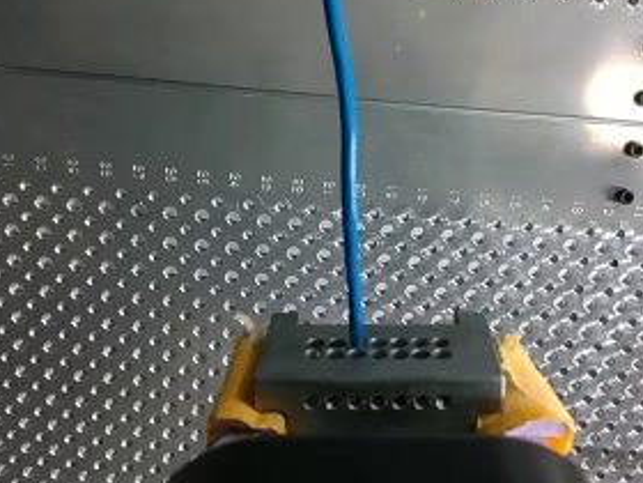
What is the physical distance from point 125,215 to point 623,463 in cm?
38.8

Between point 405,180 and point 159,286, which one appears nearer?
point 405,180

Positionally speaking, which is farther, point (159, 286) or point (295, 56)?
point (159, 286)

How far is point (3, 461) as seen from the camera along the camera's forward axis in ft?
1.670

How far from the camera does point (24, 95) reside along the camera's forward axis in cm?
43.6

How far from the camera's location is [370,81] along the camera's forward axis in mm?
421

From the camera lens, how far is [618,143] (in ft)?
1.386

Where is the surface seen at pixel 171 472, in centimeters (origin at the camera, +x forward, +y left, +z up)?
(50.3, 10.8, -16.7)

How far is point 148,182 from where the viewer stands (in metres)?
0.446

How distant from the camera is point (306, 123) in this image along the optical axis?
430 mm

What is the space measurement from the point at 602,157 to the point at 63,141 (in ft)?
1.101

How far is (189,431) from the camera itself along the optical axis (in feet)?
1.624

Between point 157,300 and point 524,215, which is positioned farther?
point 157,300

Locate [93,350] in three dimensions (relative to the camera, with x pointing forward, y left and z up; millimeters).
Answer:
(481, 155, -74)

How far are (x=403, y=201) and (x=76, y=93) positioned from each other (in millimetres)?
209

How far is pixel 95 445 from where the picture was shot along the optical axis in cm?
50.2

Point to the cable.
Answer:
(350, 164)

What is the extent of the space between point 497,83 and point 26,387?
374 mm
